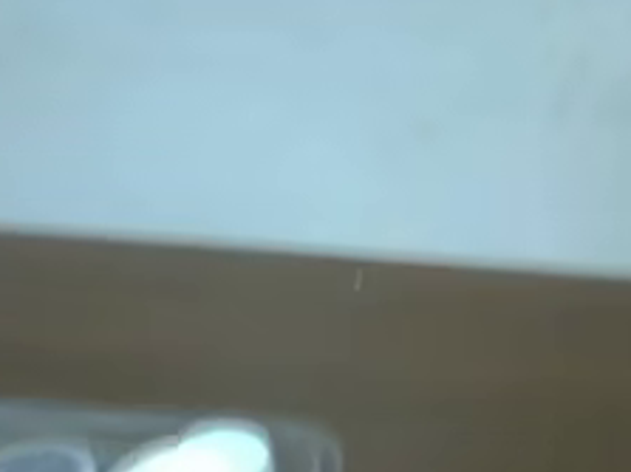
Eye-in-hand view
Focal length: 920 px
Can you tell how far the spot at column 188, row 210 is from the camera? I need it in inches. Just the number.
27.6
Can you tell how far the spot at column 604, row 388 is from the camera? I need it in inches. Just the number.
19.7
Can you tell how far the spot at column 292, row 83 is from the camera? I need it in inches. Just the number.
25.2
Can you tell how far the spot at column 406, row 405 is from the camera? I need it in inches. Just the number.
19.7
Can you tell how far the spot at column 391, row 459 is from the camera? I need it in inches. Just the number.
18.0
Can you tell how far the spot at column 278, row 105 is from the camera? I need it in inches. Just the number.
25.6
